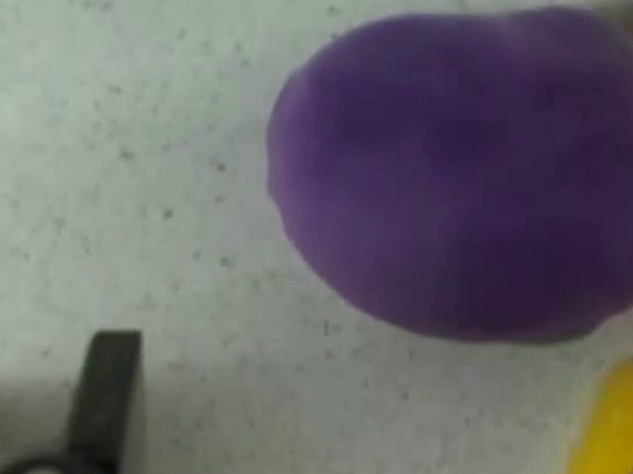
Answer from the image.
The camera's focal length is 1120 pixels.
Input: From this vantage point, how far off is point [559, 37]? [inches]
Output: 8.9
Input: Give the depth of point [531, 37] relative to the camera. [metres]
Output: 0.223
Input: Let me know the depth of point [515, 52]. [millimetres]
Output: 216
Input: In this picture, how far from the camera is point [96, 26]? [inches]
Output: 9.8
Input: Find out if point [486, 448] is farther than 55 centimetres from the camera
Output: Nope.
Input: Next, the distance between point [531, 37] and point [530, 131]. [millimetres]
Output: 25
